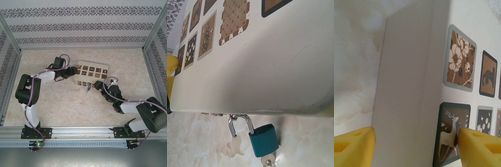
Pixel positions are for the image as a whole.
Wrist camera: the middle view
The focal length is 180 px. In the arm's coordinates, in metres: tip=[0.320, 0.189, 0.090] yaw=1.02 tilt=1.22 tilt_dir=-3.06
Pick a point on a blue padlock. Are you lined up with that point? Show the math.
Blue padlock: at (263, 139)
Going straight down, the gripper lands at: (245, 139)
Offset right in the picture: about -0.058 m (measured parallel to the ground, though from here the point appears right of the landing spot)
Offset up in the picture: about 0.003 m
Picture right, in the arm's axes = (cos(yaw), sin(yaw)) = (cos(1.02), sin(1.02)) = (0.523, 0.852)
Picture up, in the arm's axes = (-sin(yaw), cos(yaw)) = (-0.852, 0.523)
Move = offset right * picture right + offset up * picture up = -0.058 * (0.523, 0.852) + 0.003 * (-0.852, 0.523) = (-0.033, -0.048) m
Goal = tip + move = (0.320, 0.189) + (-0.033, -0.048) = (0.287, 0.141) m
Distance to move = sqrt((-0.033)^2 + (-0.048)^2) = 0.058 m
Lined up (within 0.02 m)? 0.058 >= 0.02, so no
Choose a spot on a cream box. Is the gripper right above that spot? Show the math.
Cream box: at (282, 63)
Going straight down, the gripper lands at: (245, 139)
Offset right in the picture: about 0.034 m
Offset up in the picture: about 0.028 m
Picture right, in the arm's axes = (cos(yaw), sin(yaw)) = (cos(1.02), sin(1.02)) = (0.523, 0.852)
Picture up, in the arm's axes = (-sin(yaw), cos(yaw)) = (-0.852, 0.523)
Move = offset right * picture right + offset up * picture up = 0.034 * (0.523, 0.852) + 0.028 * (-0.852, 0.523) = (-0.006, 0.044) m
Goal = tip + move = (0.320, 0.189) + (-0.006, 0.044) = (0.314, 0.233) m
Distance to move = sqrt((-0.006)^2 + 0.044^2) = 0.044 m
Lined up (within 0.02 m)? 0.044 >= 0.02, so no
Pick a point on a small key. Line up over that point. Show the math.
Small key: at (268, 160)
Going straight down, the gripper lands at: (245, 139)
Offset right in the picture: about -0.081 m (measured parallel to the ground, though from here the point appears right of the landing spot)
Offset up in the picture: about -0.016 m
Picture right, in the arm's axes = (cos(yaw), sin(yaw)) = (cos(1.02), sin(1.02)) = (0.523, 0.852)
Picture up, in the arm's axes = (-sin(yaw), cos(yaw)) = (-0.852, 0.523)
Move = offset right * picture right + offset up * picture up = -0.081 * (0.523, 0.852) + (-0.016) * (-0.852, 0.523) = (-0.029, -0.077) m
Goal = tip + move = (0.320, 0.189) + (-0.029, -0.077) = (0.291, 0.112) m
Distance to move = sqrt((-0.029)^2 + (-0.077)^2) = 0.082 m
Lined up to begin with (within 0.02 m)? 0.082 >= 0.02, so no
